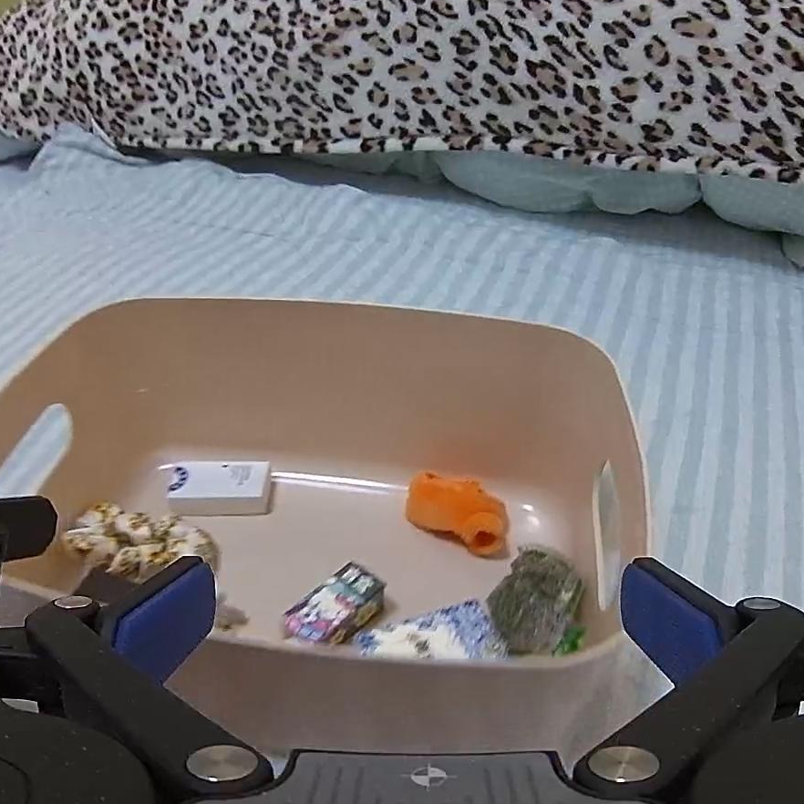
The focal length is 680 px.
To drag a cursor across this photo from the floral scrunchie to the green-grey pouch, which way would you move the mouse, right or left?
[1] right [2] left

1

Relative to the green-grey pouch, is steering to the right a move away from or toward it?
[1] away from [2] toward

2

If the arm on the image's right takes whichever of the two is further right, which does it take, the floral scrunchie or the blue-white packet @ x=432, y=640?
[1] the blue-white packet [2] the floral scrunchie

1

